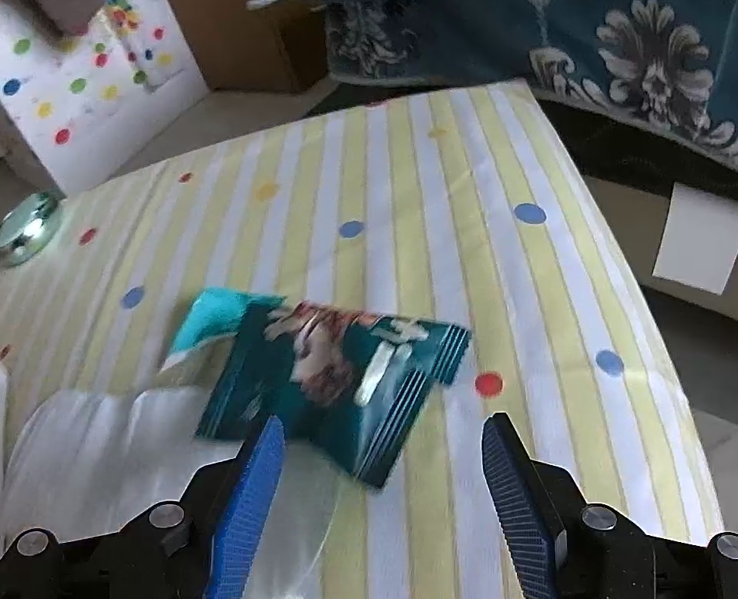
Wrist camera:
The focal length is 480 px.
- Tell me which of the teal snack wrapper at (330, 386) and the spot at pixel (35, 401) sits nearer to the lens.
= teal snack wrapper at (330, 386)
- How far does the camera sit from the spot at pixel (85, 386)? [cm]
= 19.7
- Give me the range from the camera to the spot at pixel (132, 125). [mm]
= 1273
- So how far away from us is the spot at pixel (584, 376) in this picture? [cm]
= 14.9
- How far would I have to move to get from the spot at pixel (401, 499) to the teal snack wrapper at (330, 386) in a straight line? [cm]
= 4.2
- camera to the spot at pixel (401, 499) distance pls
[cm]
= 13.6
